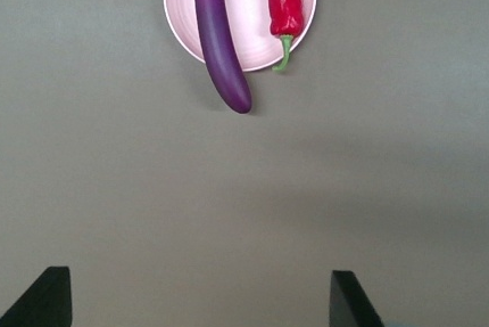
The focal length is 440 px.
To bring the jaws onto the purple eggplant at [216, 41] vertically in the wrist view, the gripper should travel 5.3 inches up.
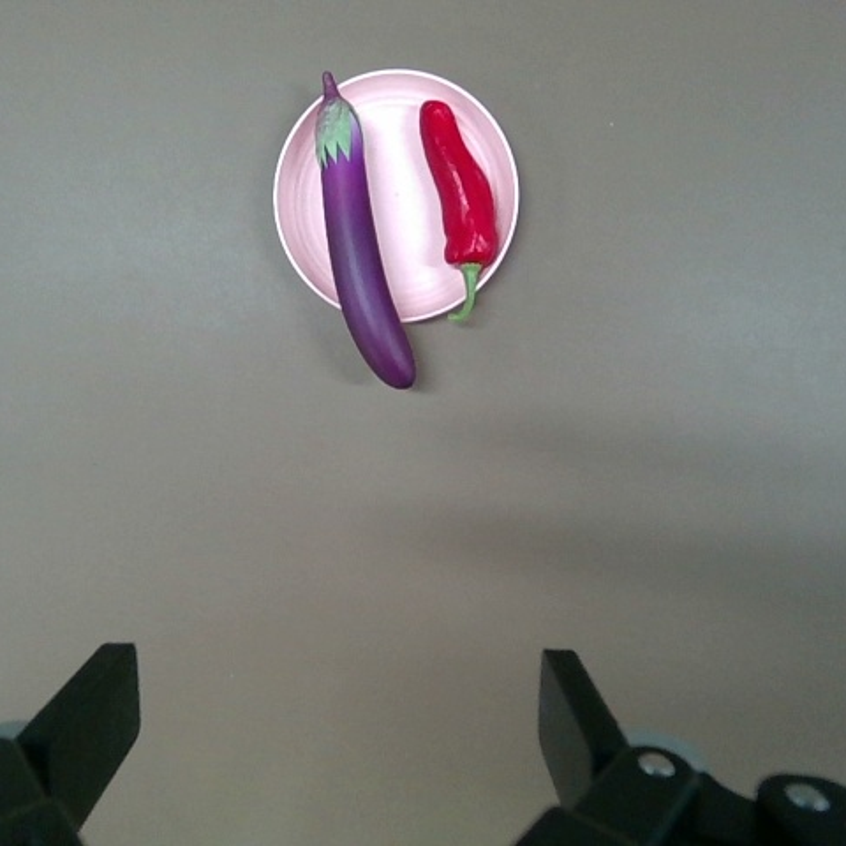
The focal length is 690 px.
To bring the jaws onto the purple eggplant at [371, 316] vertically in the wrist view, the gripper should travel 4.6 inches up.
